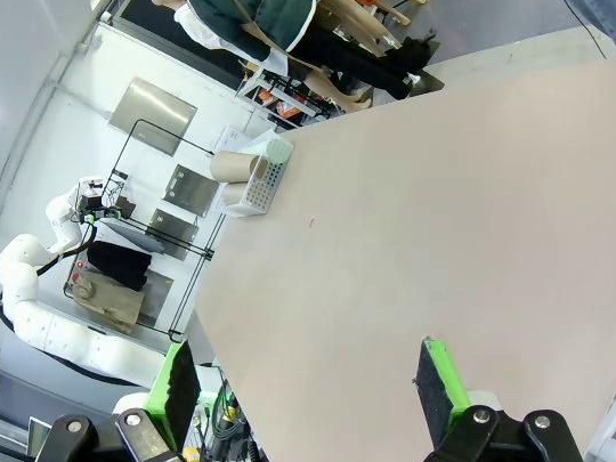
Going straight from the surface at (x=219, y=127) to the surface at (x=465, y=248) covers 4.28m.
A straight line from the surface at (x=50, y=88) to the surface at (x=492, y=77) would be 3.94m long.
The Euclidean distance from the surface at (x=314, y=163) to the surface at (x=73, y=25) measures 3.75m.
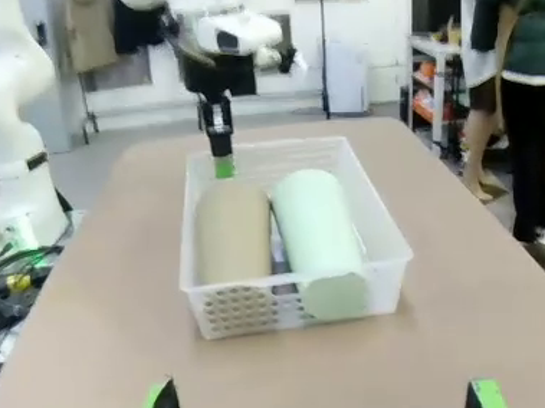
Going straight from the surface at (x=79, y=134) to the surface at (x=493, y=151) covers 3.22m.
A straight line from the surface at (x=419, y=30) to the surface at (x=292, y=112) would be 1.33m long.
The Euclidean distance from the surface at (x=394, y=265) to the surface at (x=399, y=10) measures 4.14m.
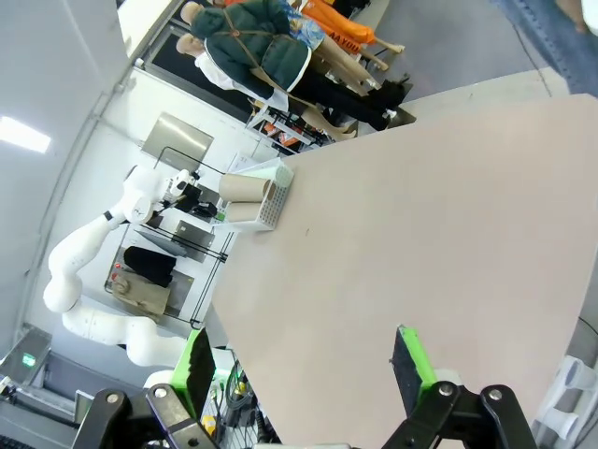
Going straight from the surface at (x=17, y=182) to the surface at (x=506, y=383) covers 3.44m.
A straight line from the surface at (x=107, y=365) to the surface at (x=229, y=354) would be 4.12m long.
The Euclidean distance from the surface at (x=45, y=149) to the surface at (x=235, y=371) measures 3.00m.
